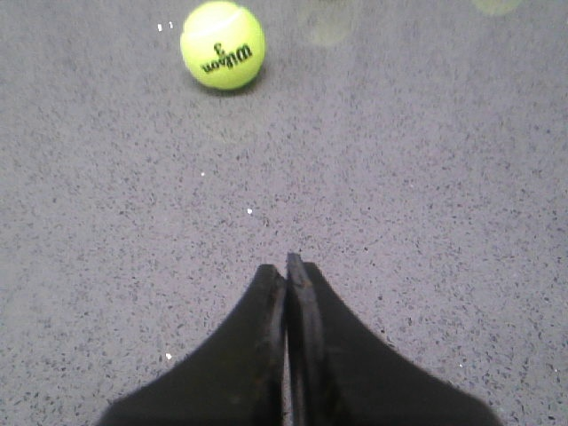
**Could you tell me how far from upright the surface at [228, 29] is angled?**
53°

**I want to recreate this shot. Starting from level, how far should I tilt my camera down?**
53°

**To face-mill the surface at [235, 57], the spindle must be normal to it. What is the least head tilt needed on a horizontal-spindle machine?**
15°

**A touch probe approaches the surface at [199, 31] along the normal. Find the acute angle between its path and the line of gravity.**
41°

